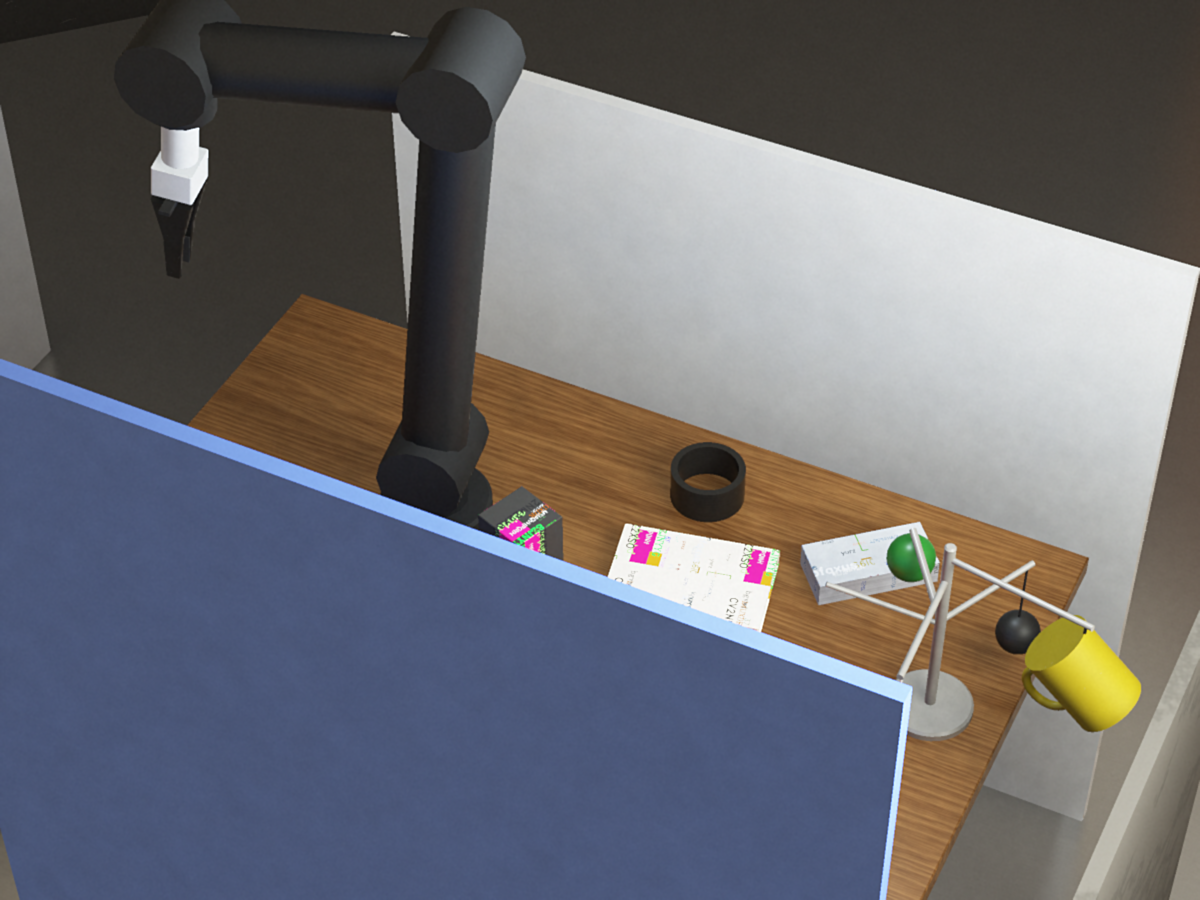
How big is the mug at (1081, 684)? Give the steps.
Real span ≈ 12.2 cm
Edge pixels: (1038, 635), (1115, 723)
Apparent span = sqrt((1115 - 1038)^2 + (723 - 635)^2) = 117 px
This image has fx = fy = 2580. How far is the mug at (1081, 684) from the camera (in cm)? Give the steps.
Depth = focal length * real span / apparent span = 2580 * 12.2 / 117 = 269.0 cm
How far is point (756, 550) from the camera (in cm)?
311.8
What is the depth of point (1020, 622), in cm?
294.2
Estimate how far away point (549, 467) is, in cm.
325.4
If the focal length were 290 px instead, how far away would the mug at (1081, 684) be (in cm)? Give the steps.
Depth = focal length * real span / apparent span = 290 * 12.2 / 117 = 30.2 cm
